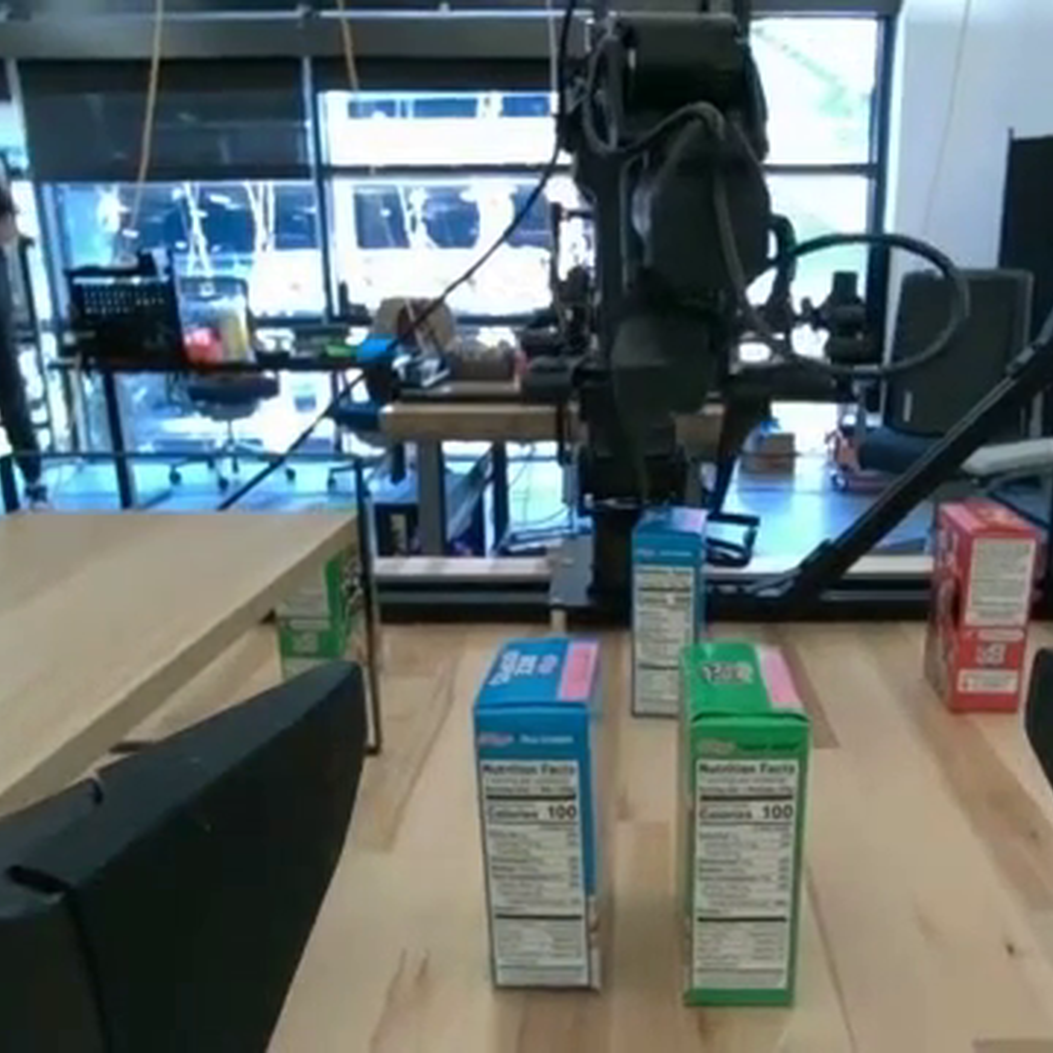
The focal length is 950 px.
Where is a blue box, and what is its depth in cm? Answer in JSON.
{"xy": [533, 706], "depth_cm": 35.5}
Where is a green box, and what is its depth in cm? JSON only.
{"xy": [744, 726], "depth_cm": 34.4}
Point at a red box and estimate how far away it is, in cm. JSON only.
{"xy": [969, 659], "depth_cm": 61.9}
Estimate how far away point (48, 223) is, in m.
4.584
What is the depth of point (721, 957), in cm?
37.1
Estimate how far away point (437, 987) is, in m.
0.394
